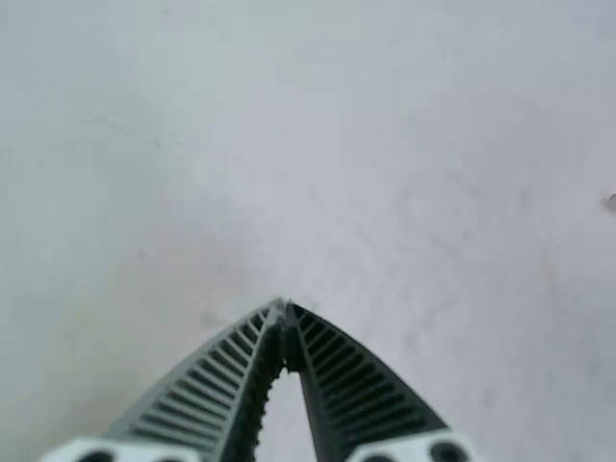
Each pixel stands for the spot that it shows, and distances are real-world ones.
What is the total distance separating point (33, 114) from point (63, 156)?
30 millimetres

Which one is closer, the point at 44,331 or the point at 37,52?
the point at 44,331

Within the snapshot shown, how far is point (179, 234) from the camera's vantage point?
193 mm

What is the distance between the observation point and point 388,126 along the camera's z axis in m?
0.206

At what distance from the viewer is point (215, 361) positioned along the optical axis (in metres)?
0.099

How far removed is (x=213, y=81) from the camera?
0.216 m

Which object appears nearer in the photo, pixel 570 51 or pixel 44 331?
pixel 44 331

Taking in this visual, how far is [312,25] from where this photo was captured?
22.4 cm

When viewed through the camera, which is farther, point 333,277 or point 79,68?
point 79,68

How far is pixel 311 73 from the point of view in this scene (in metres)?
0.216

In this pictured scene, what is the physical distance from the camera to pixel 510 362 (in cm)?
17.4

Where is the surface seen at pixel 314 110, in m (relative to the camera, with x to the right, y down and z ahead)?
(0.008, -0.055, 0.210)

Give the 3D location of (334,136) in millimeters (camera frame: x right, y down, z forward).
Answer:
(17, -42, 206)

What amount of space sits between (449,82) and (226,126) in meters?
0.110

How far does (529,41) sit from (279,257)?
16.4 cm

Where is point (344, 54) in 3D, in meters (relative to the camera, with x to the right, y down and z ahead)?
(0.023, -0.085, 0.219)

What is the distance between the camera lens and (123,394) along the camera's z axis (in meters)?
0.174

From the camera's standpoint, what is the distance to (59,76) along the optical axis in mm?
220

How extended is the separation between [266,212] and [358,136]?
0.057 m

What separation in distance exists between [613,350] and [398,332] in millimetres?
85

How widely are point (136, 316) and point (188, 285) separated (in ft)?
0.080
